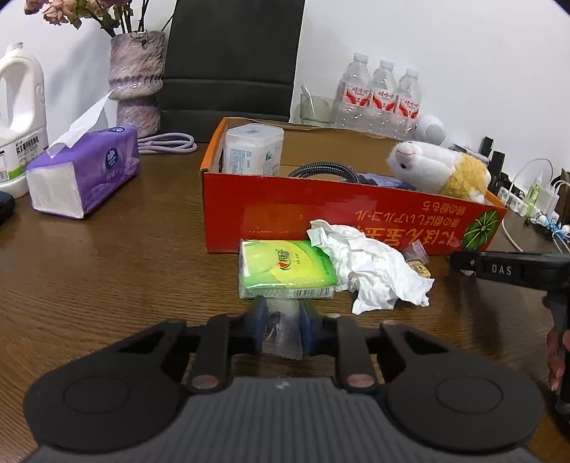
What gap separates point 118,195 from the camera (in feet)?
0.90

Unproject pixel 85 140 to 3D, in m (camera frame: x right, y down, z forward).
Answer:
(-0.217, -0.107, 0.216)

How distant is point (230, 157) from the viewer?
232mm

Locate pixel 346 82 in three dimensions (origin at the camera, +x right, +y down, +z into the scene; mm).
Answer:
(134, -334, 486)

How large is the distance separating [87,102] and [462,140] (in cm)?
104.6

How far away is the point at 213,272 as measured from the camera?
197 mm

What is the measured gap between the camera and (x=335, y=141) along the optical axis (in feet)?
1.29

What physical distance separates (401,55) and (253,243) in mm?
595

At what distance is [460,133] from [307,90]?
1.425ft

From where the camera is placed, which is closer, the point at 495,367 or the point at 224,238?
the point at 495,367

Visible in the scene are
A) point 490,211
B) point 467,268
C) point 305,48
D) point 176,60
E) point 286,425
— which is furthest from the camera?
point 305,48

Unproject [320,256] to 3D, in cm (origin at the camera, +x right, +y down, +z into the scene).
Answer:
(2.7, 1.3, 19.5)

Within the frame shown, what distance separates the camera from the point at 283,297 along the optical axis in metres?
0.18

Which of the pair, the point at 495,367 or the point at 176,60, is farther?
the point at 176,60

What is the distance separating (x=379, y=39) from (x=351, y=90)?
16.9 cm

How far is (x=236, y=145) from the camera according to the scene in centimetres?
22.4

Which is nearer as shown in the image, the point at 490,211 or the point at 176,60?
the point at 490,211

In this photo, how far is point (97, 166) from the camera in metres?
0.23

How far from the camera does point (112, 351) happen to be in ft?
0.21

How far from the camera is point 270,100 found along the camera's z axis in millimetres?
448

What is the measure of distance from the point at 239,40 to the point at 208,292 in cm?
45.0

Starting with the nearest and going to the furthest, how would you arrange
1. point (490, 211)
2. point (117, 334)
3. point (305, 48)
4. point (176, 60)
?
point (117, 334) < point (490, 211) < point (176, 60) < point (305, 48)

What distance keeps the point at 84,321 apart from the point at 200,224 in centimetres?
14.2
